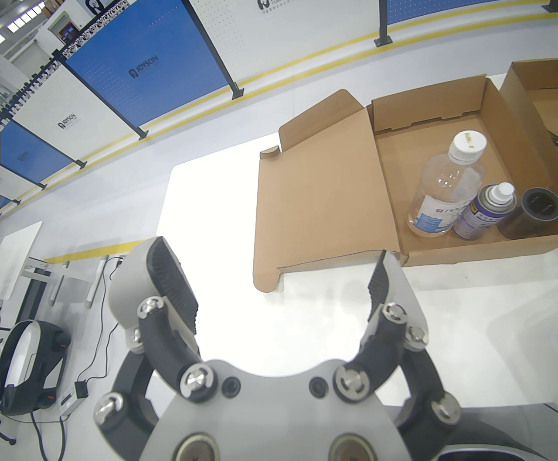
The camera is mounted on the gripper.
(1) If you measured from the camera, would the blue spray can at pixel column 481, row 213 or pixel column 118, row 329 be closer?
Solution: the blue spray can at pixel column 481, row 213
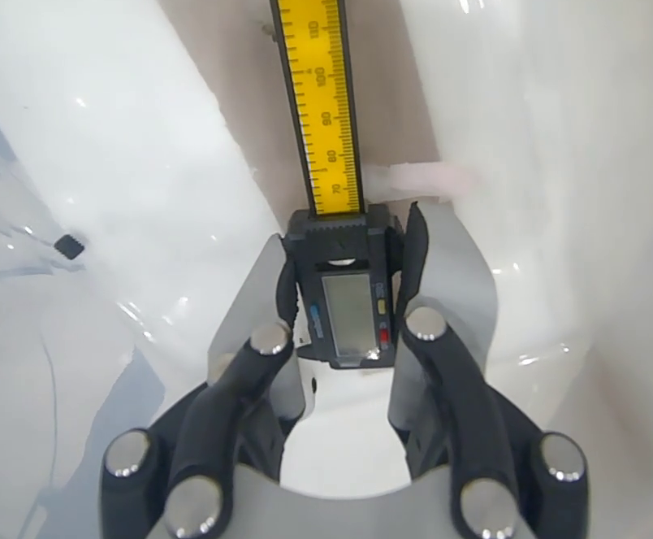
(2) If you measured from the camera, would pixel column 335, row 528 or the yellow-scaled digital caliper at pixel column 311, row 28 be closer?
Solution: pixel column 335, row 528
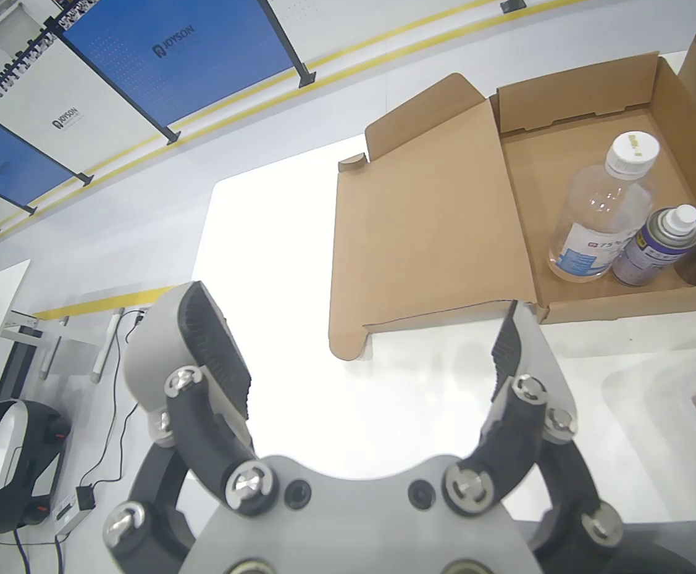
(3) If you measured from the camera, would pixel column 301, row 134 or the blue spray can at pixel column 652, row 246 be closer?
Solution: the blue spray can at pixel column 652, row 246
